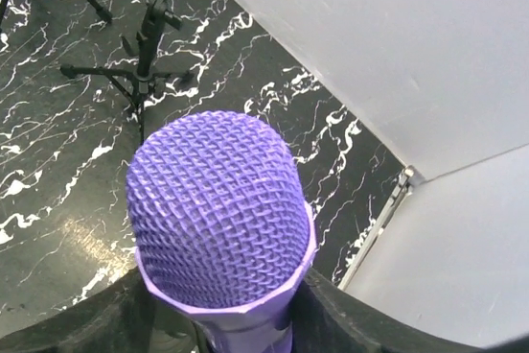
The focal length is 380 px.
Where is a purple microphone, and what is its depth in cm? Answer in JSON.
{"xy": [220, 213], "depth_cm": 9.4}
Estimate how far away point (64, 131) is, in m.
0.48
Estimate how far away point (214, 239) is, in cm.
9.4
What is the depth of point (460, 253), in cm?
46.1
